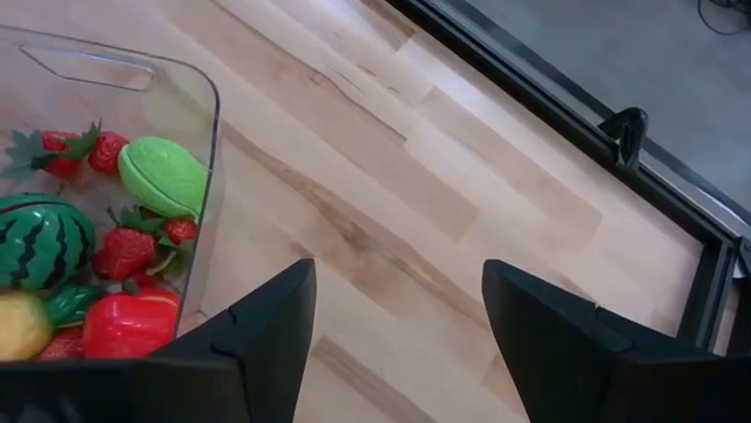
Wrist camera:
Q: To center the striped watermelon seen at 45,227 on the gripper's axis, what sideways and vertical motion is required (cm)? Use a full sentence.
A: It's 21.0 cm to the left and 3.6 cm down in the gripper's frame.
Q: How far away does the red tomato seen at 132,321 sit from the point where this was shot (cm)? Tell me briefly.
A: Roughly 22.6 cm from the viewpoint.
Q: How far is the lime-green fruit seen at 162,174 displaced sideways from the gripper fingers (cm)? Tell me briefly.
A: 16.0 cm to the left.
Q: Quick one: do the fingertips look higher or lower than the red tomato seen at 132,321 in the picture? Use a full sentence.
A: In the picture, the fingertips appear higher than the red tomato seen at 132,321.
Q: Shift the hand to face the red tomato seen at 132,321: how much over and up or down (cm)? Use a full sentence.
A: Move the gripper 15.5 cm to the left and 8.7 cm down.
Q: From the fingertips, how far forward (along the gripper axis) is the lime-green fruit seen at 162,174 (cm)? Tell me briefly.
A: The lime-green fruit seen at 162,174 is 16.3 cm ahead.
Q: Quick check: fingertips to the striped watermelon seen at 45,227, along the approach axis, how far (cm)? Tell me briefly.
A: 11.5 cm along the approach axis.
